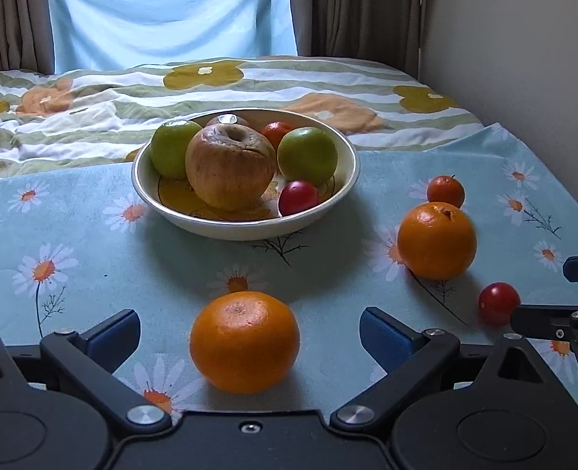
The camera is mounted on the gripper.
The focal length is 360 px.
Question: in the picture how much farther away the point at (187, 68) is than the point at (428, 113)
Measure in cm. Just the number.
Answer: 19.7

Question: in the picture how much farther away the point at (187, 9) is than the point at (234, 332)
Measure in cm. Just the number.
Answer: 112.2

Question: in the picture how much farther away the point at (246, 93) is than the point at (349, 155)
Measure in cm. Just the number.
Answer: 64.6

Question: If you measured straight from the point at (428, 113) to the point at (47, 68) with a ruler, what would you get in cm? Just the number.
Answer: 160.8

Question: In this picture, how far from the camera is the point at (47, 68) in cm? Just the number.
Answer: 124.8

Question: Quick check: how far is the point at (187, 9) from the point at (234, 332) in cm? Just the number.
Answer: 158.1

